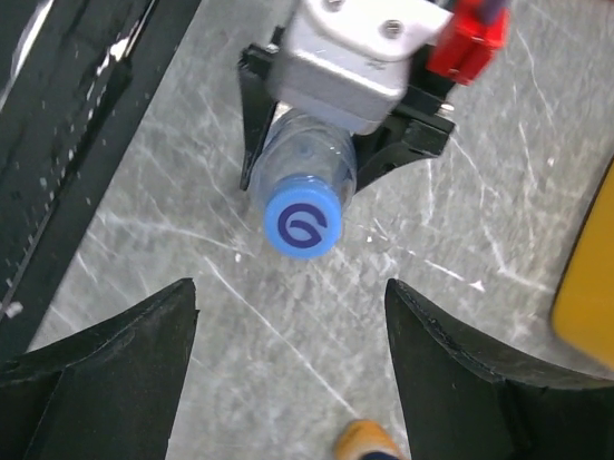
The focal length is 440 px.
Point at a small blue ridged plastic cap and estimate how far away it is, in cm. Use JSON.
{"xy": [302, 213], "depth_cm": 17.1}
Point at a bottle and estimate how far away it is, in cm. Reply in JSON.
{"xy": [369, 458], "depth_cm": 44.7}
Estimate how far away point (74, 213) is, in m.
0.388
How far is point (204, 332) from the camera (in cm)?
43.4
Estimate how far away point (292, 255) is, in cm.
18.0
